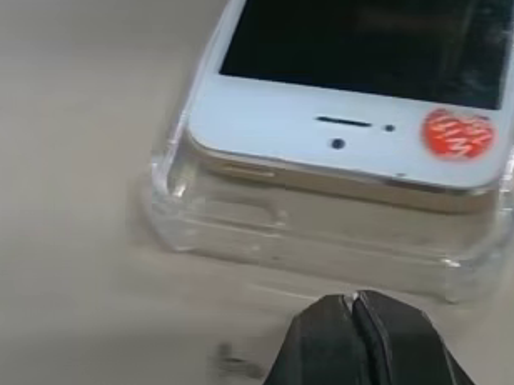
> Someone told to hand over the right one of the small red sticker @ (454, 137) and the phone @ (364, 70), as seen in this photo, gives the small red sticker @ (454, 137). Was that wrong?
No.
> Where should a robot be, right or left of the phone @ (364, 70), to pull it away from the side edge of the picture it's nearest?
Left.
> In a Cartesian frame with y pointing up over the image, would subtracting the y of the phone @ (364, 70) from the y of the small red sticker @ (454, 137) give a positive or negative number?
Negative.
